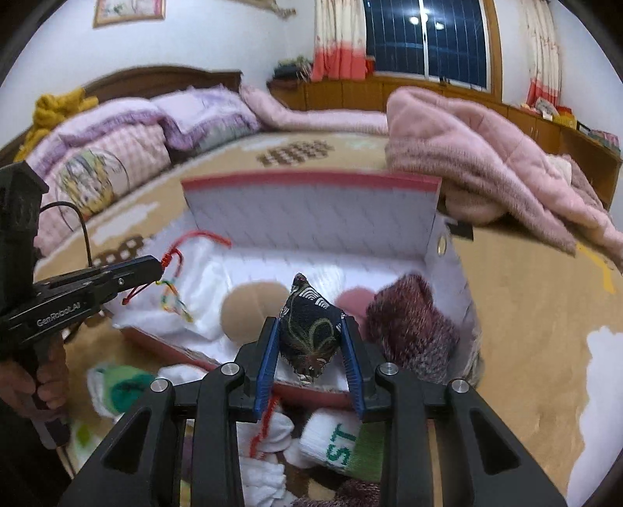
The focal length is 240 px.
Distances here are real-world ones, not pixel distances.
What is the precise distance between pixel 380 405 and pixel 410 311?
64 mm

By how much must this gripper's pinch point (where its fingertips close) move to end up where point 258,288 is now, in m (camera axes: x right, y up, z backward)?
(-0.039, 0.019, -0.036)

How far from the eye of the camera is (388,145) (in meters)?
0.373

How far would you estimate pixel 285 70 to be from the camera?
1875 millimetres

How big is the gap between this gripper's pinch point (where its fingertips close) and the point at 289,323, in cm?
2.3

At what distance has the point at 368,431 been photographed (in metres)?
0.088

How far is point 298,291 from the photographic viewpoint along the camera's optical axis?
118 mm

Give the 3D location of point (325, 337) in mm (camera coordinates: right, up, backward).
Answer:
(6, -35, -108)

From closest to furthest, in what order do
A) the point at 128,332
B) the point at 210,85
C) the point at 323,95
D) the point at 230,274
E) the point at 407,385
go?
the point at 407,385 → the point at 128,332 → the point at 230,274 → the point at 210,85 → the point at 323,95

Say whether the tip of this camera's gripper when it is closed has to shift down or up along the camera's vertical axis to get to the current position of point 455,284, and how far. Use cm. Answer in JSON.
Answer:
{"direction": "up", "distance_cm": 2.0}

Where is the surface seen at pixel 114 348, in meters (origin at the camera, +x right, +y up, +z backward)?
(-0.198, -0.086, -0.167)

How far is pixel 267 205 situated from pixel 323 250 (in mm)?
77

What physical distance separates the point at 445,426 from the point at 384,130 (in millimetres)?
972

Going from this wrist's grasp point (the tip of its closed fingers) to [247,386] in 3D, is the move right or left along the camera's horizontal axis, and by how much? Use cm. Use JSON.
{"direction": "left", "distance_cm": 2.3}

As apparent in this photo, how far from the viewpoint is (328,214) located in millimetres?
230

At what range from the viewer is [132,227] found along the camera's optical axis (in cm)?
39.6

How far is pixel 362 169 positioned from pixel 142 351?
50.2 cm

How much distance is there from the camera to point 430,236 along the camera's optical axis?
21.0cm

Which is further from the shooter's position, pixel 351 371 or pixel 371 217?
pixel 371 217

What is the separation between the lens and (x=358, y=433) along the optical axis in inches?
3.48

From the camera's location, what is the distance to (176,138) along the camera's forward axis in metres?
0.718

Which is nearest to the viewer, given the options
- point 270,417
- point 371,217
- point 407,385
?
point 407,385

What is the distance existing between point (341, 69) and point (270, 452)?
100.74 inches

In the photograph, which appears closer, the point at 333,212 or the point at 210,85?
the point at 333,212

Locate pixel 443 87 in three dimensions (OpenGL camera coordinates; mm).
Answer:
(1139, 1509, -1430)

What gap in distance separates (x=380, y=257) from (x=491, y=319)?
13.0cm

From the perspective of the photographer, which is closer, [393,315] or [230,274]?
[393,315]
